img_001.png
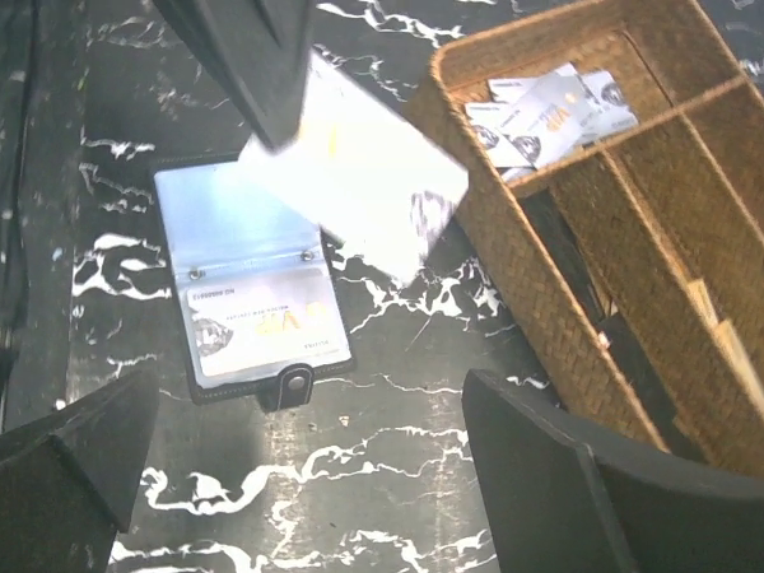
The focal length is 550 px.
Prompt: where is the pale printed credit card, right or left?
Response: left

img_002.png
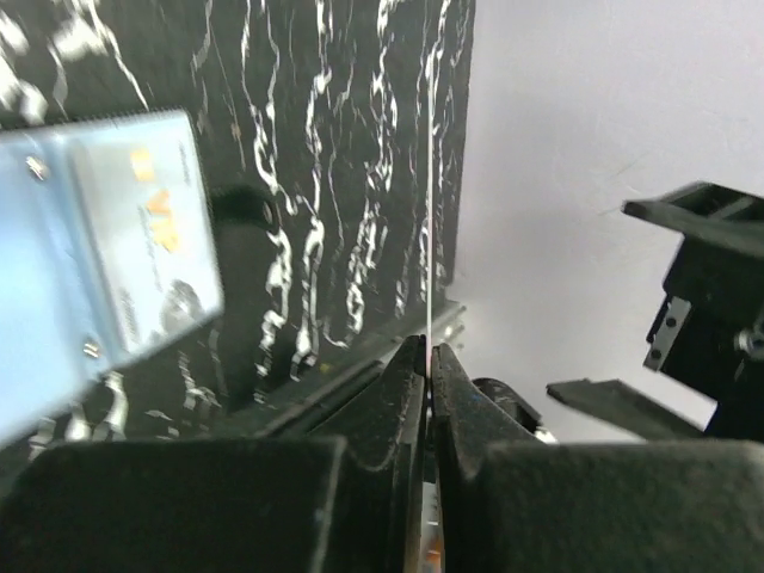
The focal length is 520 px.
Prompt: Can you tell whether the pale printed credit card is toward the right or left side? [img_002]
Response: left

